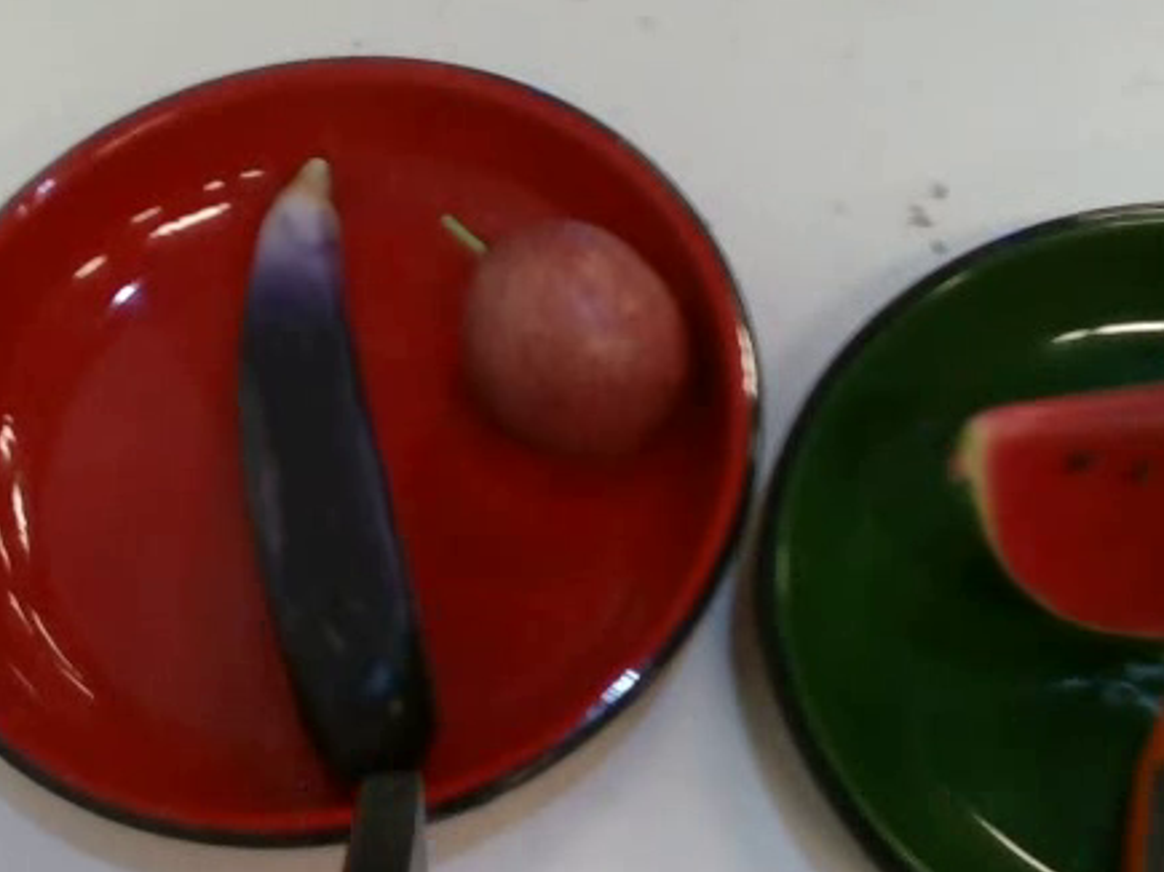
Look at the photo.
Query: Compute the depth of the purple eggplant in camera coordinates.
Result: 41 centimeters.
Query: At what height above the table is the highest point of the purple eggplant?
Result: 4 centimeters.
